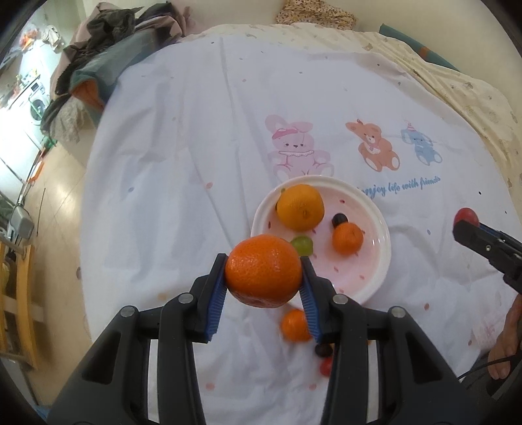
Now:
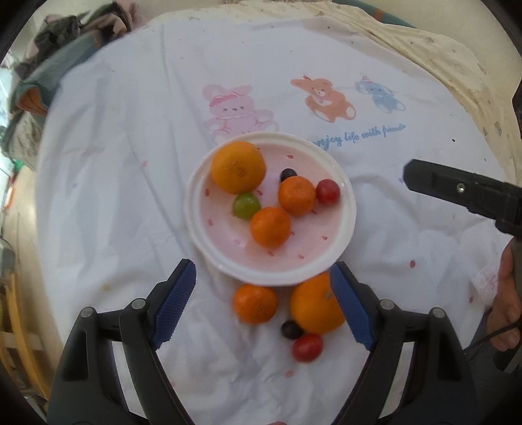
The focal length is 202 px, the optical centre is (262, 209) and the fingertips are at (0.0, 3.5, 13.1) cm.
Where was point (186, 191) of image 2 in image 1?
[251, 221]
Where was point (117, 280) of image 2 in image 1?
[175, 291]
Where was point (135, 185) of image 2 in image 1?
[199, 204]
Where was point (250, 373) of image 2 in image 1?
[281, 383]
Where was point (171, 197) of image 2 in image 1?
[236, 224]
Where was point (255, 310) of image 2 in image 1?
[301, 332]
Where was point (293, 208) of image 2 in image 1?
[343, 250]
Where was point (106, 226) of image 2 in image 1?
[167, 238]
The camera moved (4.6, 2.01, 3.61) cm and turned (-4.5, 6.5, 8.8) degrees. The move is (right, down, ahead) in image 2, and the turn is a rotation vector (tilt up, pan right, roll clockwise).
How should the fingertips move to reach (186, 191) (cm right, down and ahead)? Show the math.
In image 1: (251, 221)
Lens distortion: too large to triangulate
Estimated depth ≈ 21.6 cm
Right of the camera ≈ -8.6 cm
Down from the camera ≈ -2.0 cm
Offset = (right, down, depth) − fingertips = (-8.6, -2.0, 21.6) − (0.0, 3.5, 13.1) = (-8.6, -5.5, 8.5) cm
Between the fingers? no
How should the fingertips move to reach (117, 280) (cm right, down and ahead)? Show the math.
In image 1: (175, 291)
Lens distortion: too large to triangulate
Estimated depth ≈ 16.7 cm
Right of the camera ≈ -15.7 cm
Down from the camera ≈ 7.6 cm
Offset = (right, down, depth) − fingertips = (-15.7, 7.6, 16.7) − (0.0, 3.5, 13.1) = (-15.7, 4.1, 3.6) cm
Between the fingers? no
